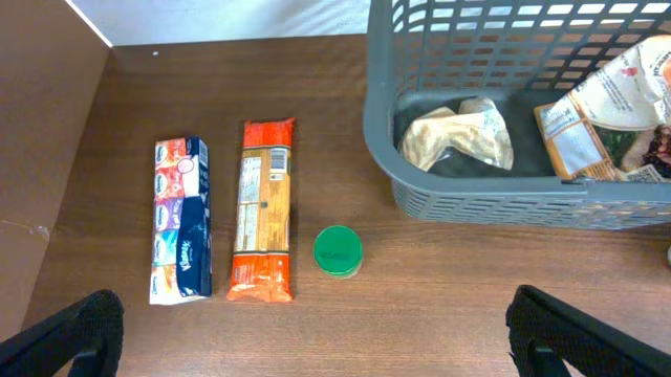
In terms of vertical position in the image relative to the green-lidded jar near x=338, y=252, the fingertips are further down.
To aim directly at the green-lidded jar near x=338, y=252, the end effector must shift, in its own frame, down.
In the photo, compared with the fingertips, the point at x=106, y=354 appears lower.
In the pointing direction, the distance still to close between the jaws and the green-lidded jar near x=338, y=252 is 29.9 centimeters.
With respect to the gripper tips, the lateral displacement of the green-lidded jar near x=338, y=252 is 0.3 centimeters right.
